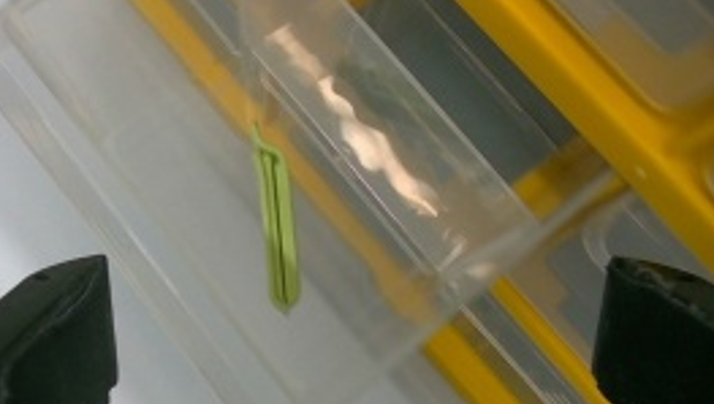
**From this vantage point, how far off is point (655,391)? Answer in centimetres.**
8.4 centimetres.

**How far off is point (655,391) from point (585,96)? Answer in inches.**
2.8 inches.

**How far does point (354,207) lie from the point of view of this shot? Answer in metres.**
0.311 metres.

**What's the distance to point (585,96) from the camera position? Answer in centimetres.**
13.6 centimetres.

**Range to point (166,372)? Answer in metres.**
0.294 metres.

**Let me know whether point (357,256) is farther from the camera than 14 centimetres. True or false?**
True.

